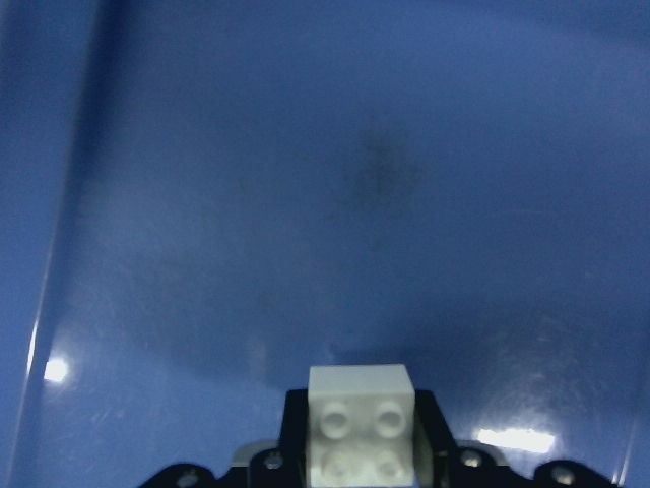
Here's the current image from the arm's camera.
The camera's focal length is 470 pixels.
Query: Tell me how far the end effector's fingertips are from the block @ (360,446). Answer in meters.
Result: About 0.02 meters
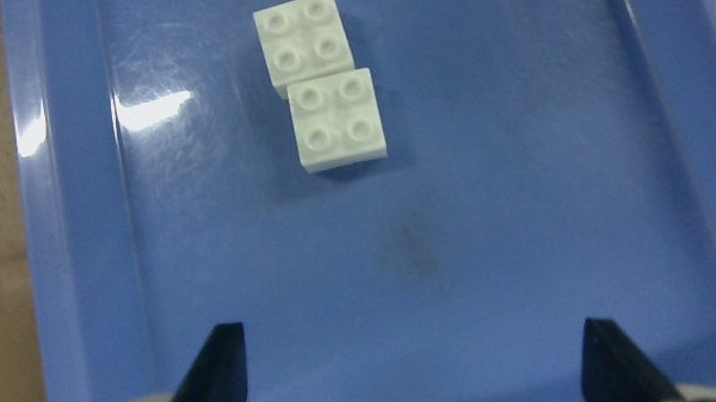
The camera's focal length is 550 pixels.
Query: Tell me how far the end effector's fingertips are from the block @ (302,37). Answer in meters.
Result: About 0.11 meters
